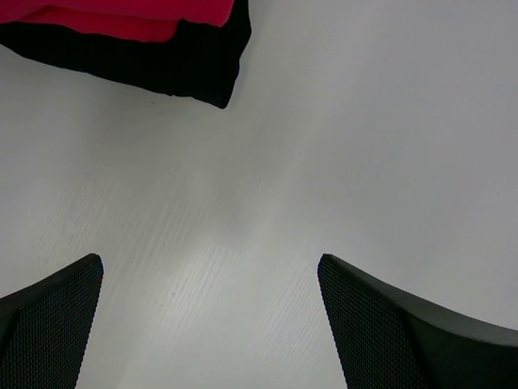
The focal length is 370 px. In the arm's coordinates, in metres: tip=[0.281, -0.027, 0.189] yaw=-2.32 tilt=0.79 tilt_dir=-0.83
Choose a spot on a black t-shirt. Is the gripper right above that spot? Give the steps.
Black t-shirt: at (184, 64)
Going straight down, the gripper lands at: (194, 223)
Offset right in the image: about -0.008 m
Offset up in the image: about 0.119 m
Image right, in the arm's axes = (cos(yaw), sin(yaw)) = (cos(-2.32), sin(-2.32)) = (-0.681, -0.732)
Image up, in the arm's axes = (-sin(yaw), cos(yaw)) = (0.732, -0.681)
Move = offset right * image right + offset up * image up = -0.008 * (-0.681, -0.732) + 0.119 * (0.732, -0.681) = (0.093, -0.075) m
New position = tip + move = (0.281, -0.027) + (0.093, -0.075) = (0.374, -0.102) m
Distance to move = sqrt(0.093^2 + (-0.075)^2) = 0.119 m
Lined up (within 0.02 m)? 0.119 >= 0.02, so no
